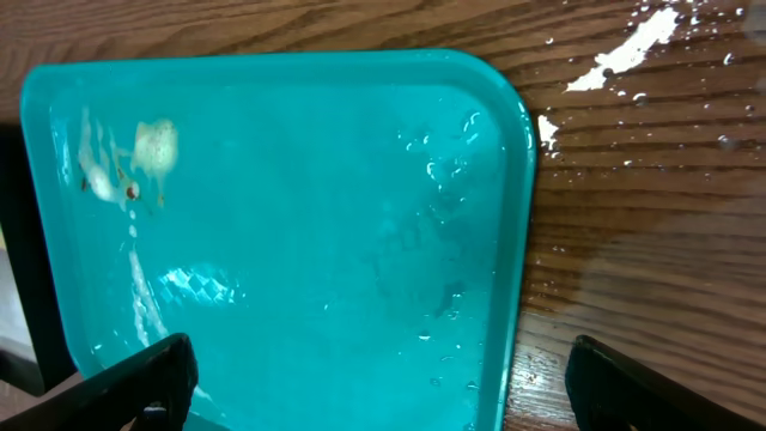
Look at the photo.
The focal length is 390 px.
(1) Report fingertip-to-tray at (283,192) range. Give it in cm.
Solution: 16.7
